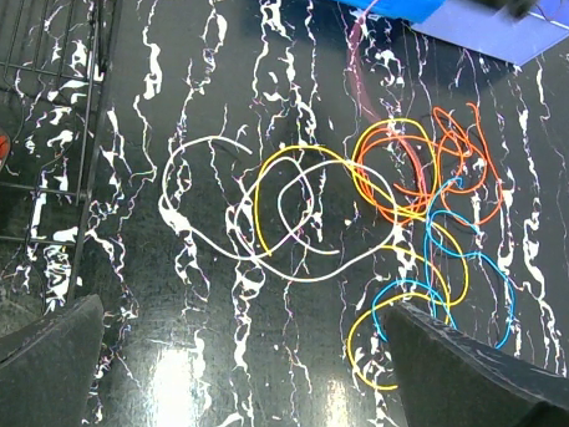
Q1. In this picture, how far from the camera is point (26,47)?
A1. 0.367 m

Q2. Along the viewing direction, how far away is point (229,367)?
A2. 0.364 m

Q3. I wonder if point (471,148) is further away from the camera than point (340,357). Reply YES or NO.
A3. YES

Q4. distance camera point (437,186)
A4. 0.505 m

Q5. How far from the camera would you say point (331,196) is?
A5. 0.447 m

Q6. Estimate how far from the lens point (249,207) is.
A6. 0.409 m

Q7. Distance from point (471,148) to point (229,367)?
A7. 0.353 m

